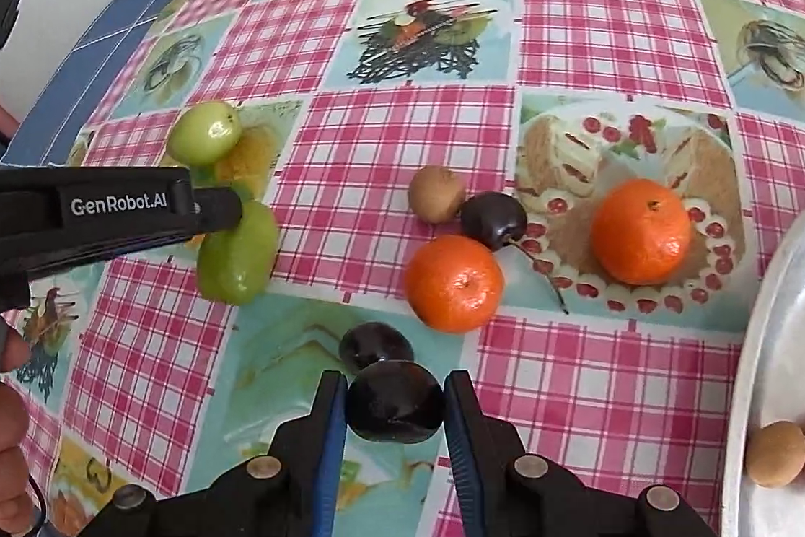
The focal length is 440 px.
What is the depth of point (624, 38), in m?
0.205
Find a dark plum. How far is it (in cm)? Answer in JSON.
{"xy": [394, 400], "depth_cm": 11.0}
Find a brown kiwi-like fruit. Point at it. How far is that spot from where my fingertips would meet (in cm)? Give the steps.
Where the fingertips would meet: pixel (394, 392), depth ≈ 12.9 cm
Brown kiwi-like fruit: pixel (436, 194), depth ≈ 17.9 cm
Ahead = object depth − fingertip depth = 17.9 − 12.9 = 5.0 cm
Right of the fingertips ≈ 1.8 cm
Down from the fingertips ≈ -6.8 cm
Total distance = √(ahead² + right² + down²) = √(5.0² + 1.8² + (-6.8)²) = 8.6 cm
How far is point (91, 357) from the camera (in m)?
0.229
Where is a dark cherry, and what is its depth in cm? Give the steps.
Pixel: (491, 221)
Edge pixels: (463, 202), (524, 235)
Size in pixels = √((524 − 463)² + (235 − 202)²) = 69 px
True size ≈ 2.8 cm
Depth = focal length × true size / size in pixels = 440 × 2.8 / 69 = 17.9 cm
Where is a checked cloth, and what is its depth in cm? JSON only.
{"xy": [609, 27], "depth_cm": 21.0}
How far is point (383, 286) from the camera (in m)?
0.192
